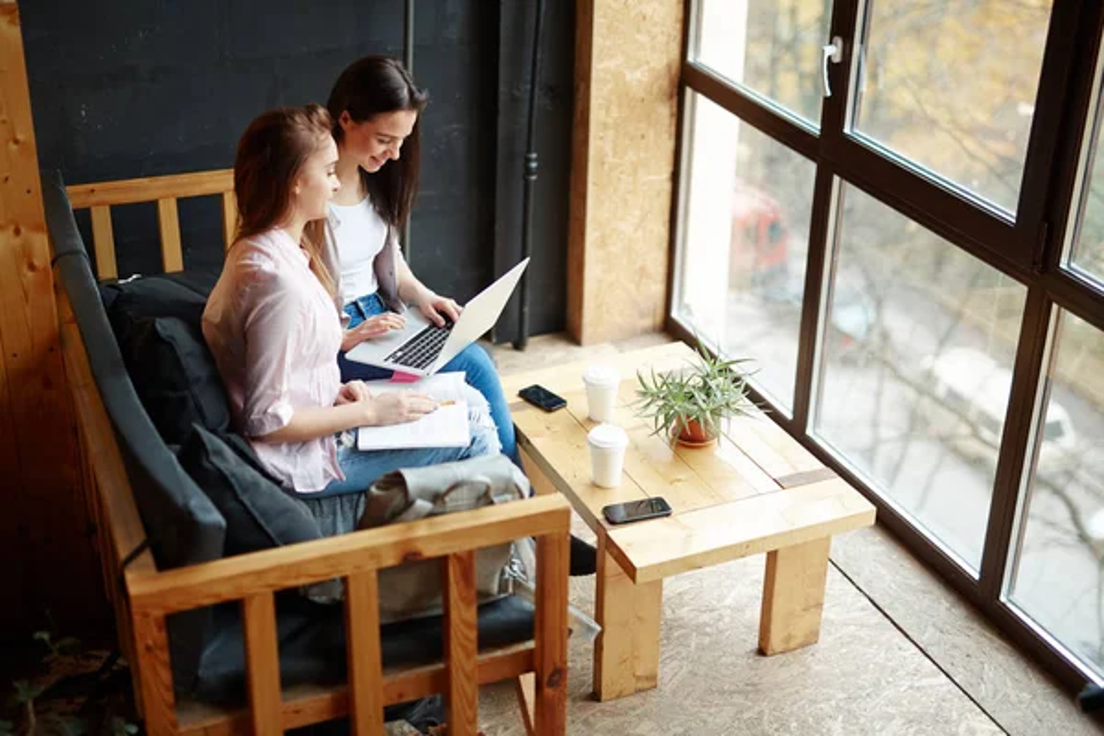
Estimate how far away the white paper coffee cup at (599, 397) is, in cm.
333.4
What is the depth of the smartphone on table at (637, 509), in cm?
298.0
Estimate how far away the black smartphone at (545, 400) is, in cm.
343.9
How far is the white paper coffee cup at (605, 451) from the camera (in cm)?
304.9
